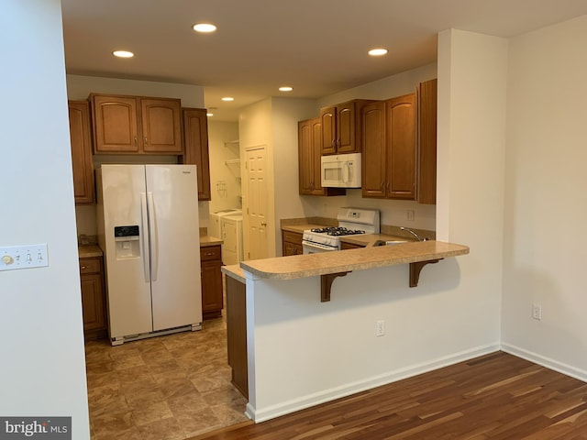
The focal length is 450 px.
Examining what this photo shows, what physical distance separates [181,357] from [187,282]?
0.79 meters

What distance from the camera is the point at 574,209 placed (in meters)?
3.19

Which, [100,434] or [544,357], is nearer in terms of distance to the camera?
[100,434]

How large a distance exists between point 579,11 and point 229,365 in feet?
11.2

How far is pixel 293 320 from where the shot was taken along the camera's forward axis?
9.46ft

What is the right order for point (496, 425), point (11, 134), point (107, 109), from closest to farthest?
point (11, 134) < point (496, 425) < point (107, 109)

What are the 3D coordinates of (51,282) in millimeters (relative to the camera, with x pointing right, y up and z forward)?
(-1159, -301, 2162)

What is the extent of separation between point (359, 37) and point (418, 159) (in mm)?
1096

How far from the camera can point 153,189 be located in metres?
4.18

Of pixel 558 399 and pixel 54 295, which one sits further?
pixel 558 399

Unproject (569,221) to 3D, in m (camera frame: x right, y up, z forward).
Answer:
(1.97, -0.01, 3.22)

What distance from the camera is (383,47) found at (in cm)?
365

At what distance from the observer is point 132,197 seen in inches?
161

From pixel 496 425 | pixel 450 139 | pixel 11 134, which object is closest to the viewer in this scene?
pixel 11 134

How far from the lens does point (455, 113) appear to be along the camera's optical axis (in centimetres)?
333

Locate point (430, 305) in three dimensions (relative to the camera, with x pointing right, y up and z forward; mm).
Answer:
(1043, -652, 3432)

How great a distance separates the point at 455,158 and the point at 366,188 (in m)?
1.44

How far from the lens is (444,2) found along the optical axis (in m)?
2.72

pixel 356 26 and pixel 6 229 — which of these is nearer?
pixel 6 229

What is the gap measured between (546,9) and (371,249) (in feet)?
6.28

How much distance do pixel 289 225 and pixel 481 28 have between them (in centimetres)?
344

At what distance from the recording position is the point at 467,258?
3.57 meters

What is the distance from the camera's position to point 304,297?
2906mm
